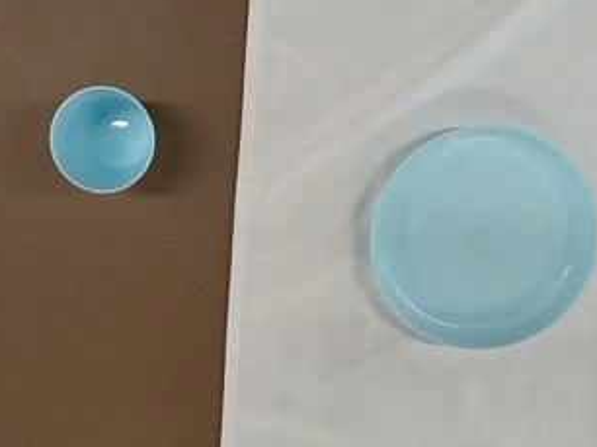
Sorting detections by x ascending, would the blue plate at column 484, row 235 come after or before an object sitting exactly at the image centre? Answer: After.
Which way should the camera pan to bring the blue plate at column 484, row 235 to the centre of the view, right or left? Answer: Right.
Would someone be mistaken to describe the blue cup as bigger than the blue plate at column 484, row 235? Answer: Yes.
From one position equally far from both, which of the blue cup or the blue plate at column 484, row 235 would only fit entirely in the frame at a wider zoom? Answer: The blue plate.
